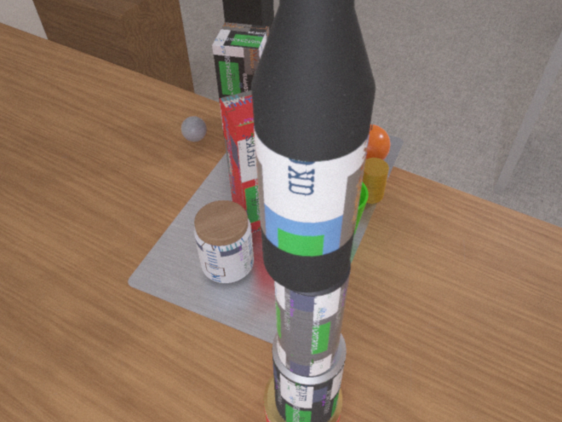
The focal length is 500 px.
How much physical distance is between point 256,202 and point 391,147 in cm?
29.1

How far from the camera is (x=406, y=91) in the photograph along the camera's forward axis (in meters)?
2.400

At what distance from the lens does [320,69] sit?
21.2 cm

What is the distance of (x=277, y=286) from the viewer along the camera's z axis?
35.2 centimetres

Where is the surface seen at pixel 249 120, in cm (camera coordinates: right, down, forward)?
(-3.6, -10.5, 59.0)

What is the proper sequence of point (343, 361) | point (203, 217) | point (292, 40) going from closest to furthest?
point (292, 40), point (343, 361), point (203, 217)

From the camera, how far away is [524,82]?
2441 millimetres

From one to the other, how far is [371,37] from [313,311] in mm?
2638

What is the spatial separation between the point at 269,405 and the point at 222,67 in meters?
0.487

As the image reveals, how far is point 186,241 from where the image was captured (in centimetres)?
72.6

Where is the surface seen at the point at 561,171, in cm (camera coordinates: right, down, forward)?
(113.8, -15.9, 202.6)

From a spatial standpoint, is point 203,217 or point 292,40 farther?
point 203,217

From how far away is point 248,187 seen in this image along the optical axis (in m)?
0.663

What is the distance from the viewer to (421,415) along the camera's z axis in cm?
55.9

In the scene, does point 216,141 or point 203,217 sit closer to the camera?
point 203,217

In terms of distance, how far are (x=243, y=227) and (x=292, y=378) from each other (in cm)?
23.2

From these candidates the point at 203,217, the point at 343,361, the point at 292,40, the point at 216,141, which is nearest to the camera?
the point at 292,40

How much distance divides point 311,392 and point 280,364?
0.038 metres

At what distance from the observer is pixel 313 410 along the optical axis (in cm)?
47.4

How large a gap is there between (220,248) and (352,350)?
0.666 feet

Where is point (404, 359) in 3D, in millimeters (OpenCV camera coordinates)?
(149, 178, 603)

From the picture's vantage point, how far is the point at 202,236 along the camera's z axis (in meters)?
0.614
